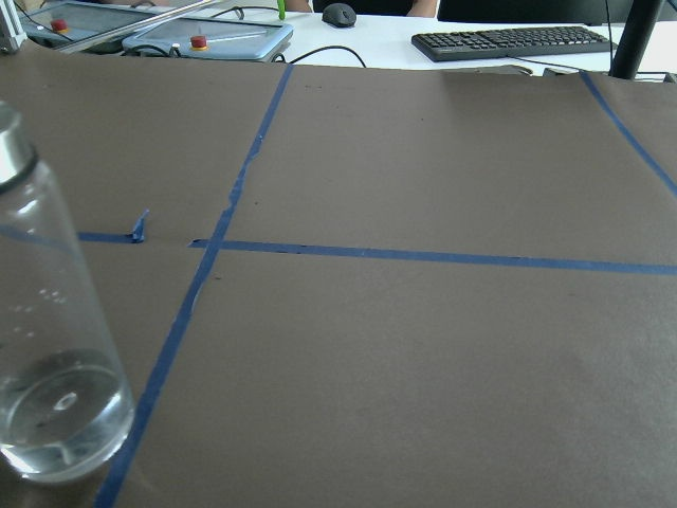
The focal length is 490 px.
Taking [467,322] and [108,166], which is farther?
[108,166]

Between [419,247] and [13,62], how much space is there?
62.4 centimetres

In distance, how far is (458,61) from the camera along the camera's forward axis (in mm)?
1019

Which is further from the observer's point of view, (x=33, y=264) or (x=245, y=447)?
(x=245, y=447)

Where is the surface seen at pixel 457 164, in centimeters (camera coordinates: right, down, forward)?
(11.6, -8.7, 48.3)

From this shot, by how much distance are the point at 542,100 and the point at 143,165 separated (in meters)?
0.48

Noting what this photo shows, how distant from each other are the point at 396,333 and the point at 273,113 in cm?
34.3

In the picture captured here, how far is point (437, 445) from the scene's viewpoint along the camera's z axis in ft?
0.83

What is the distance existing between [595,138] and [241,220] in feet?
1.31

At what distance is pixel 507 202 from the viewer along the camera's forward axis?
432mm

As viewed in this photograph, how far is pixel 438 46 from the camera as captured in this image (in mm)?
1042

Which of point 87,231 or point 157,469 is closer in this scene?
point 157,469

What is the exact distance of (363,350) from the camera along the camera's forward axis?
0.30 meters

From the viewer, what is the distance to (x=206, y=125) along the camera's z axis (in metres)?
0.53

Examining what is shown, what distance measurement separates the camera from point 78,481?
0.766 ft

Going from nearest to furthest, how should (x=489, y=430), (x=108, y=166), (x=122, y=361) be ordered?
(x=489, y=430), (x=122, y=361), (x=108, y=166)

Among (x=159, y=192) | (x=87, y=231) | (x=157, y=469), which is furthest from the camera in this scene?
(x=159, y=192)

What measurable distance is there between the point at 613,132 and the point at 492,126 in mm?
136

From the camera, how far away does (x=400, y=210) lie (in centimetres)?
41.8

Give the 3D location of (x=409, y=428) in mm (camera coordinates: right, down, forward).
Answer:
(37, 94, 260)

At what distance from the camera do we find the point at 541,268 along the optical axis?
1.197ft

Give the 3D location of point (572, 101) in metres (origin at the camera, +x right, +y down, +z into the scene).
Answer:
(0.293, -0.190, 0.614)

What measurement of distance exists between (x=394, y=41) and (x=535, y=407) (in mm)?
1011
